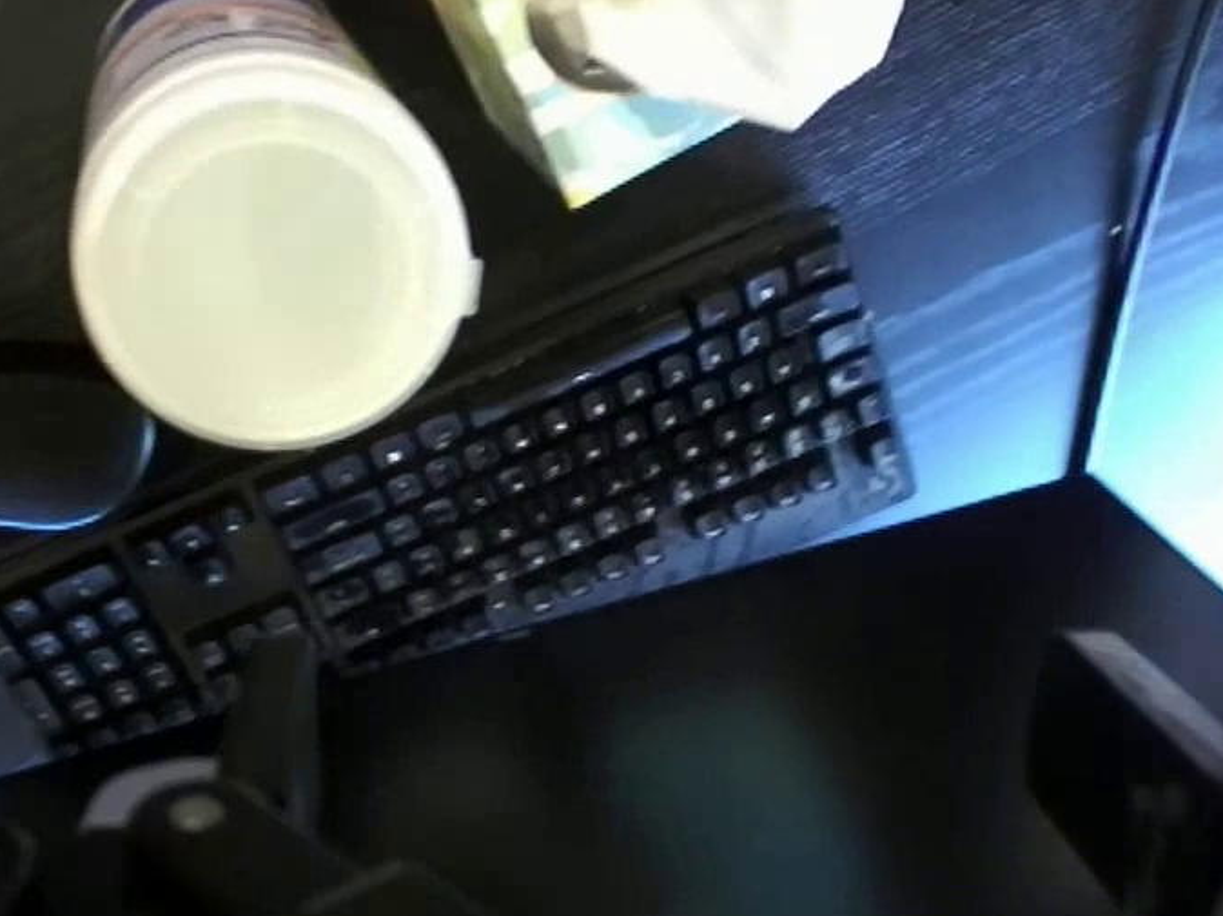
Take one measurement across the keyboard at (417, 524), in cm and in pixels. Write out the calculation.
Actual size ≈ 42.1 cm
Opposite edges: (4, 683), (877, 347)
Size in the image = √((877 − 4)² + (683 − 347)²) = 935 px
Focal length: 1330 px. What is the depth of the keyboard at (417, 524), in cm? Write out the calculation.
Depth = focal length × actual size / size in the image = 1330 × 42.1 / 935 = 59.9 cm
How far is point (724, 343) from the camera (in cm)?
58.6
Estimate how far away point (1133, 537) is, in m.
0.544
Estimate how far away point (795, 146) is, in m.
0.585
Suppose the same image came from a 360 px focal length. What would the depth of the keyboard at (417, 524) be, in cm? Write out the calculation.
Depth = focal length × actual size / size in the image = 360 × 42.1 / 935 = 16.2 cm
